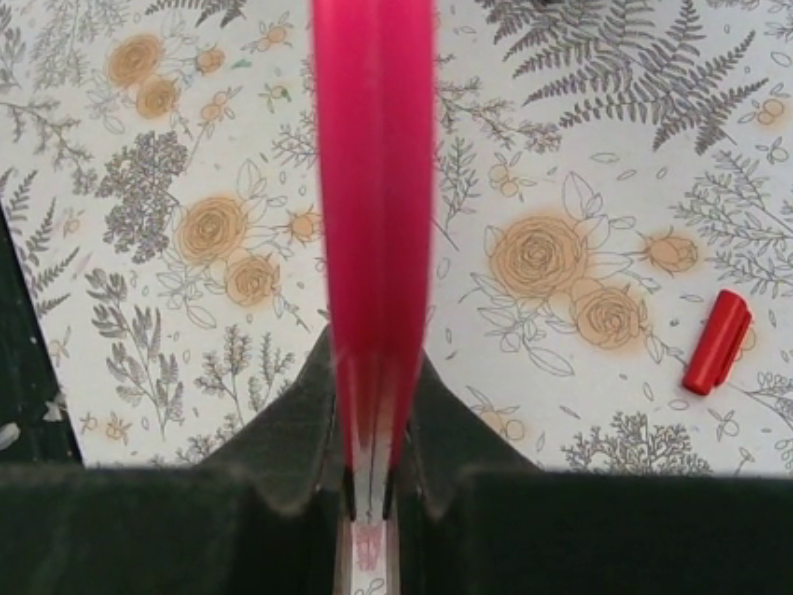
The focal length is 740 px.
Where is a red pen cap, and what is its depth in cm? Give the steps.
Location: (715, 344)
Endpoints: (699, 394), (740, 296)
Apparent size = √((740 − 699)² + (394 − 296)²) = 106 px
Actual size ≈ 4.2 cm
Distance from the camera = focal length × actual size ÷ apparent size = 740 × 4.2 ÷ 106 = 29.3 cm
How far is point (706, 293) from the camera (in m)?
0.30
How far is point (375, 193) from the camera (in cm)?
6.1
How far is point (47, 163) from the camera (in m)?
0.45
